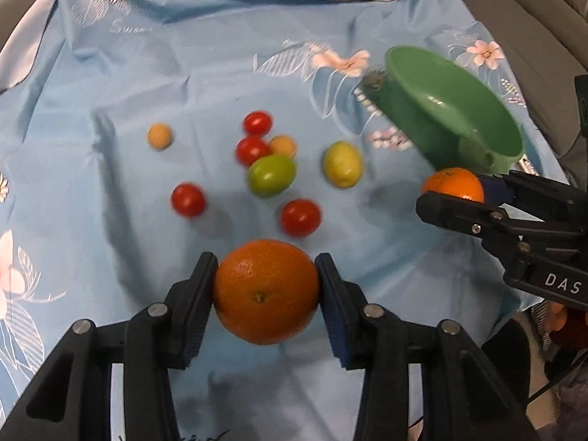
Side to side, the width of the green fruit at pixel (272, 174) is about 0.042 metres.
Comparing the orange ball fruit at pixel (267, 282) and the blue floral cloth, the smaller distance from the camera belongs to the orange ball fruit.
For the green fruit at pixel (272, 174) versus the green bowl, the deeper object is the green bowl.
